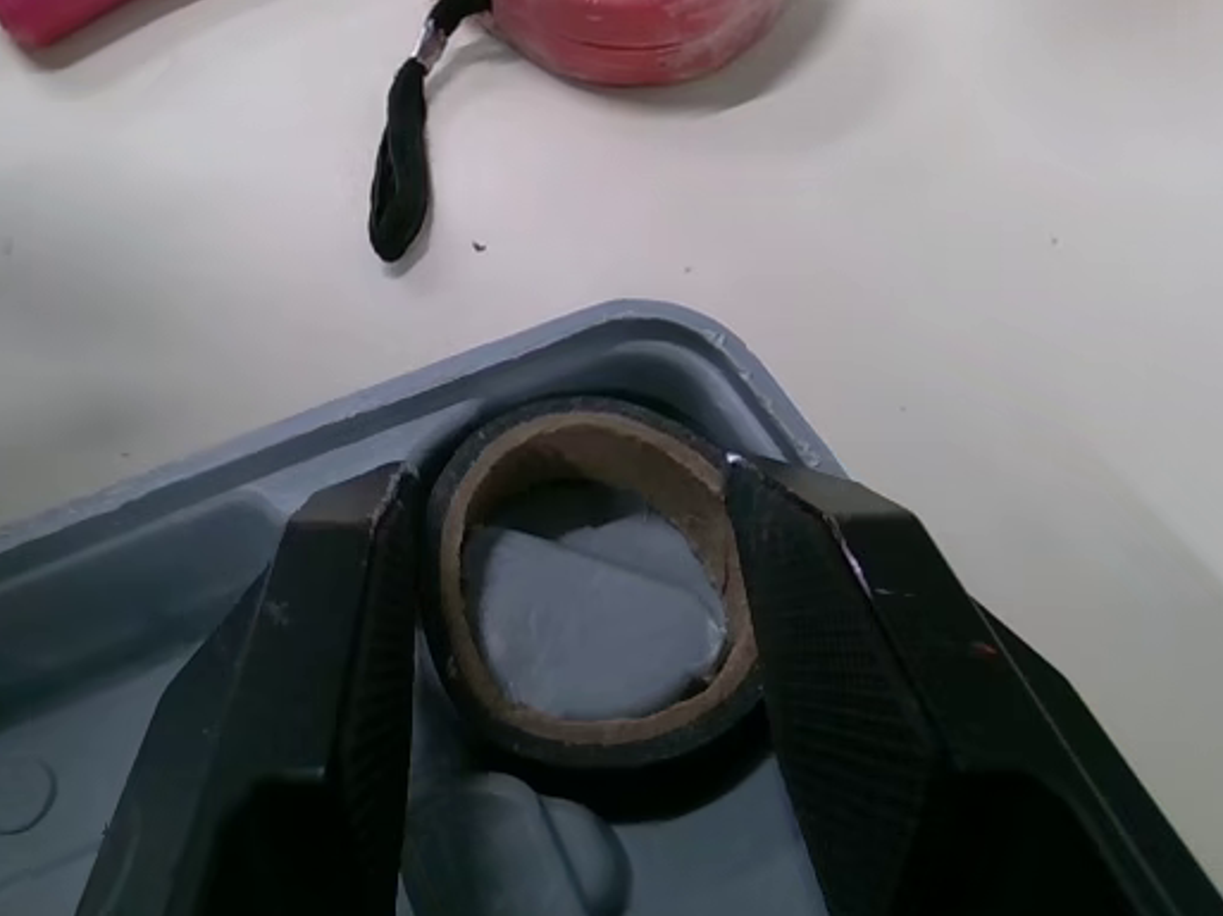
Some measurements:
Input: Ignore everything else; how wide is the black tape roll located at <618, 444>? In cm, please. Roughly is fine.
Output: 4 cm
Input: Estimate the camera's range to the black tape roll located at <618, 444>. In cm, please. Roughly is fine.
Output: 11 cm
